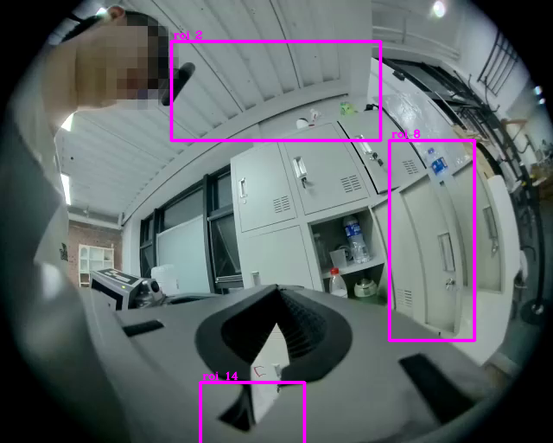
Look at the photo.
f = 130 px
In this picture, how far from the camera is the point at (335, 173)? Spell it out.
forty-eight centimetres
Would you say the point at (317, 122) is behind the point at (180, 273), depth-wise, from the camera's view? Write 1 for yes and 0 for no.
0
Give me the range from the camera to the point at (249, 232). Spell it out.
fifty-six centimetres
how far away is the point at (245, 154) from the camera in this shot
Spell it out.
sixty-five centimetres
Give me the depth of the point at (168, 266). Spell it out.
one hundred two centimetres
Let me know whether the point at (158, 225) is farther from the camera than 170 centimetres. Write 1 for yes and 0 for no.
1
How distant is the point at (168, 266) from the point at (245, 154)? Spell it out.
one hundred twenty-seven centimetres
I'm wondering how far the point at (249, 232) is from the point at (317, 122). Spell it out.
sixty-three centimetres
